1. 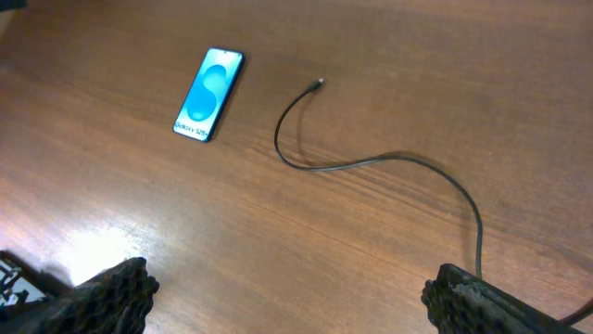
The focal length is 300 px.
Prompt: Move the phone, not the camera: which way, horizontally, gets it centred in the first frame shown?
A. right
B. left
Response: A. right

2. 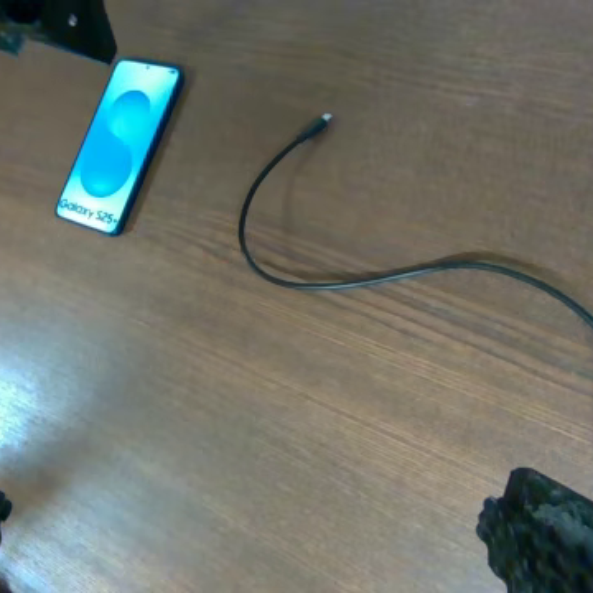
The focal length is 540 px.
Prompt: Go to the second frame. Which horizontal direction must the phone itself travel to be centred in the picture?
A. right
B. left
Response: A. right

